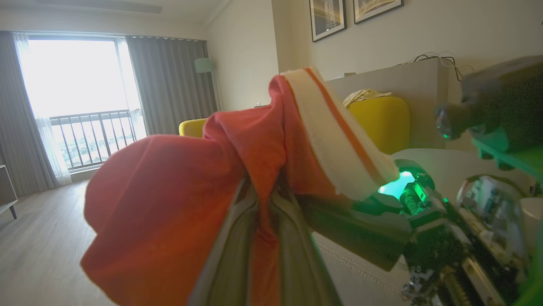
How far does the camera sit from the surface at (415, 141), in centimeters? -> It's roughly 137.6 centimeters from the lens.
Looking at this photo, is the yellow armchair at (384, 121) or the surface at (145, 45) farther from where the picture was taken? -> The surface at (145, 45), by depth.
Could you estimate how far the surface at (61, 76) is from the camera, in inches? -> It's 100.8 inches away.
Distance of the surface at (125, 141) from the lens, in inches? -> 119.4 inches from the camera.
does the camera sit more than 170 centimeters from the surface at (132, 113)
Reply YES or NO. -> YES
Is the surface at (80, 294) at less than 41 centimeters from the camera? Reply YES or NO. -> NO
